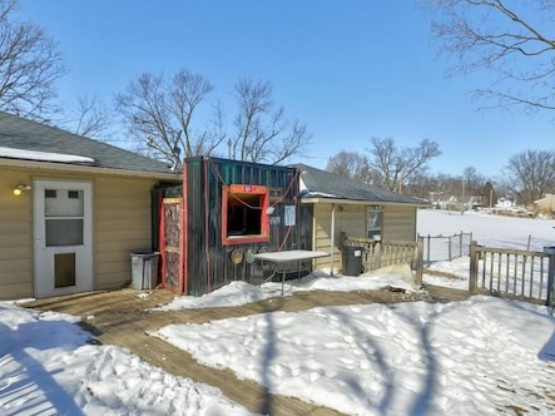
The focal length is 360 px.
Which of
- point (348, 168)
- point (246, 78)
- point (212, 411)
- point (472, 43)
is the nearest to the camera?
point (212, 411)

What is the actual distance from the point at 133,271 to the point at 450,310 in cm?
582

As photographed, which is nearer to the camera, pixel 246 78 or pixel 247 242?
pixel 247 242

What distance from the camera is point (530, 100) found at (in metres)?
8.51

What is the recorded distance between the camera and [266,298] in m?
6.51

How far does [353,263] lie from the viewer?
10.0m

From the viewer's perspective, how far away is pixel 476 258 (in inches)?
284

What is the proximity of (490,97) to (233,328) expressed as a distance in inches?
324

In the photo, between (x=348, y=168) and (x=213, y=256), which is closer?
(x=213, y=256)

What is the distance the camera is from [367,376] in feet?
11.5

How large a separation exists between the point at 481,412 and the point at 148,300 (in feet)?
16.9

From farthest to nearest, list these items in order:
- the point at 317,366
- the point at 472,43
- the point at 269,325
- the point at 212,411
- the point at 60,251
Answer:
1. the point at 472,43
2. the point at 60,251
3. the point at 269,325
4. the point at 317,366
5. the point at 212,411

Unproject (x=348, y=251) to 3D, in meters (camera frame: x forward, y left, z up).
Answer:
(10.08, -1.98, -1.22)

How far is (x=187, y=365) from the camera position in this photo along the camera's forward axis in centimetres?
364

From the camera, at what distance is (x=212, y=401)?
293 centimetres

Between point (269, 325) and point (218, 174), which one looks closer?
point (269, 325)

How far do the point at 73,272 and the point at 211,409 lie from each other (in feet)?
16.4

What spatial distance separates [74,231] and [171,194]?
189 centimetres

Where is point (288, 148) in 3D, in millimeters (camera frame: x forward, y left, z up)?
(33335, -957, 5508)

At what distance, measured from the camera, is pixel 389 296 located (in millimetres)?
7045

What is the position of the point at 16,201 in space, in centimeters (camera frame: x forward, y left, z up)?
(583, 441, 12)

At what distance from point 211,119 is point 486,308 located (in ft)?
94.8

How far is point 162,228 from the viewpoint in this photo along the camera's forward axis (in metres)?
7.29
